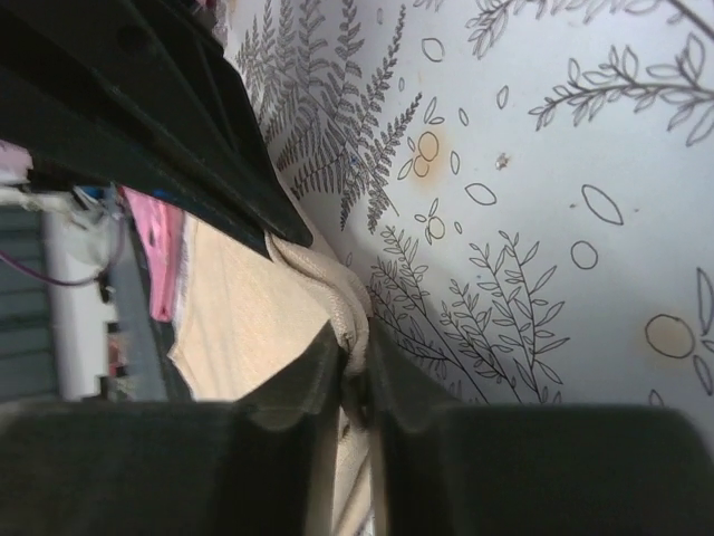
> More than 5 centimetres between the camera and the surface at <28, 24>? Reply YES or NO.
YES
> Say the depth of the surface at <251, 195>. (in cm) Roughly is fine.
Close to 14 centimetres.
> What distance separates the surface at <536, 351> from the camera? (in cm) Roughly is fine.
Roughly 11 centimetres.
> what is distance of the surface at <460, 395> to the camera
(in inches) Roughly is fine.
That's 5 inches.
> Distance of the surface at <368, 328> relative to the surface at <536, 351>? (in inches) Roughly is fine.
About 2 inches.
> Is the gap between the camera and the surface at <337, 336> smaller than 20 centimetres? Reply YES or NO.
YES
